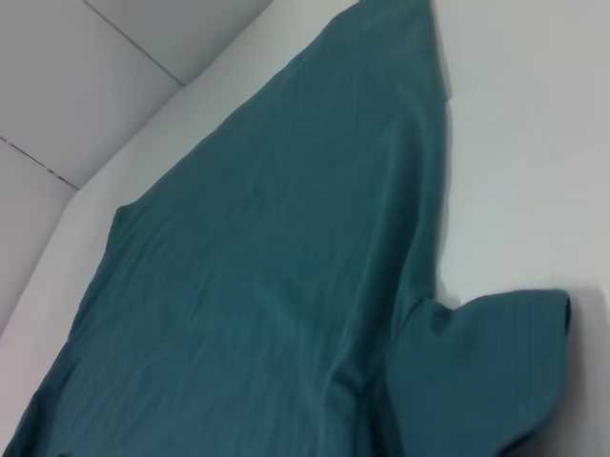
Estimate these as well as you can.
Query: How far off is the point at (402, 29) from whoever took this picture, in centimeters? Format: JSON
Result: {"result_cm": 50.4}
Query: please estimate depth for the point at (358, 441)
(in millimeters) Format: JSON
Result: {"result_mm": 264}
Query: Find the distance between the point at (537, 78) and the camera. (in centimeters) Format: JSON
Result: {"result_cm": 33.9}
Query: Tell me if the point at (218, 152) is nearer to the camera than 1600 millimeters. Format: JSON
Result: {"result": true}
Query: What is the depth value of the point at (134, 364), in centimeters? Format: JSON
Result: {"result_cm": 50.8}
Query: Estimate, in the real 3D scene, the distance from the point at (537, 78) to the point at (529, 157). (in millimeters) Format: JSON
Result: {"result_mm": 62}
